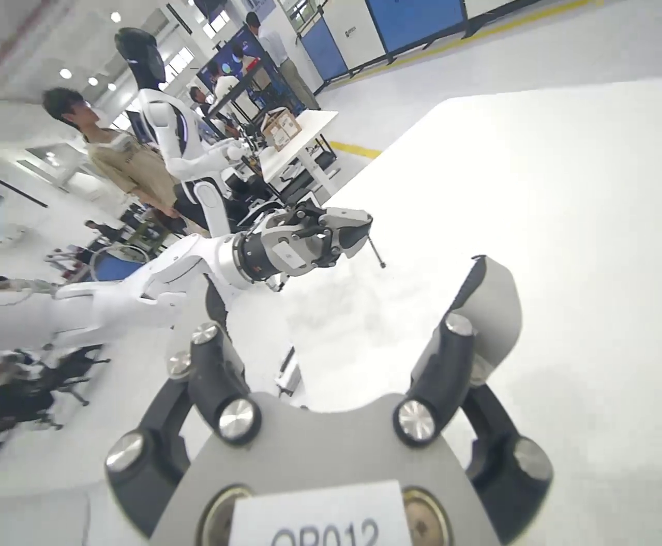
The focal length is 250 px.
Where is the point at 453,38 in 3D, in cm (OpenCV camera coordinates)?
(114.8, -216.8, 225.7)

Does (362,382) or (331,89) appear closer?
(362,382)

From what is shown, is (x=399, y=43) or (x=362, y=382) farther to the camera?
(x=399, y=43)

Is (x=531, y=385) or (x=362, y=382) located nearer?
(x=531, y=385)

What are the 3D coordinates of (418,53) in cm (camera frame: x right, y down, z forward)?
(93.4, -233.9, 261.3)

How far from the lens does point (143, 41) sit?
4.020 ft

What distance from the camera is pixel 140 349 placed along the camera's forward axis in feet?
9.111

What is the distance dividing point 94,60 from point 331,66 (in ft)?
12.994

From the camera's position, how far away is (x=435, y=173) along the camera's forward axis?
1.356ft

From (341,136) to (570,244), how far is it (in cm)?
280.8

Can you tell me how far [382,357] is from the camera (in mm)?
275

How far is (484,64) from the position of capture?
170.8 cm

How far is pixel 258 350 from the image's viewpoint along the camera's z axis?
1666mm

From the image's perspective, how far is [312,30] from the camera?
3.785 metres

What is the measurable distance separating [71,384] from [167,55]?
540.5 centimetres

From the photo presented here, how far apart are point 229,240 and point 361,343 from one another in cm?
21.2

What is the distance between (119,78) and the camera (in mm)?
3950

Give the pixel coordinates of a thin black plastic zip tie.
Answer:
(377,254)
